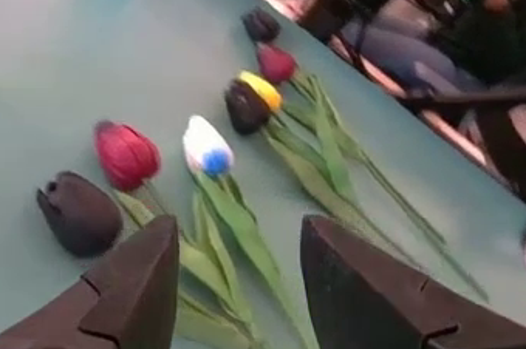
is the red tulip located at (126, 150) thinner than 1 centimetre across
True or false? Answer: False.
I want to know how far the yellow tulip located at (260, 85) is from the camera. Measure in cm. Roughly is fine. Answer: 44 centimetres.
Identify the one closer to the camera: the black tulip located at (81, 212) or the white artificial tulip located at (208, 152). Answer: The black tulip is closest.
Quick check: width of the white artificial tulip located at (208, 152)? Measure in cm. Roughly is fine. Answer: Looks like 3 centimetres.
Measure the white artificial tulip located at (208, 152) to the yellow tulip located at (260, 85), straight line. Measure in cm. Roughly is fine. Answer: I get 13 centimetres.
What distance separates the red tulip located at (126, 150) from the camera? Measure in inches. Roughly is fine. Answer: It's roughly 12 inches from the lens.
